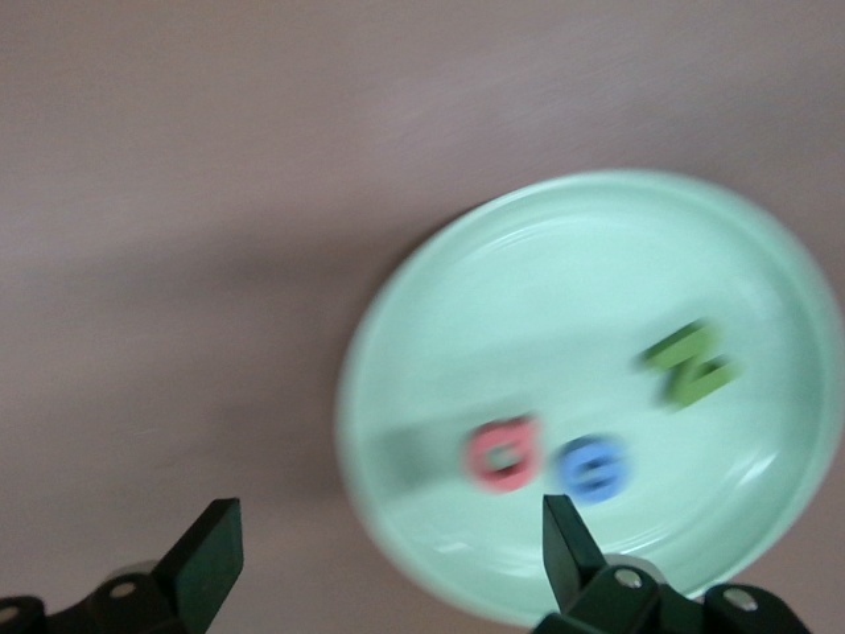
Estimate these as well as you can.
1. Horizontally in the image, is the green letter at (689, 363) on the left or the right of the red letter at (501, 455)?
right
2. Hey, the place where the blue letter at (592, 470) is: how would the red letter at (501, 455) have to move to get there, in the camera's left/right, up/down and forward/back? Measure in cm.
4.1 cm right, then 0.7 cm down, then 0.0 cm forward
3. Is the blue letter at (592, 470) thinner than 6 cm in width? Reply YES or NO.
YES
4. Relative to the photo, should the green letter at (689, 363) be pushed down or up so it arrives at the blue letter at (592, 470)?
down
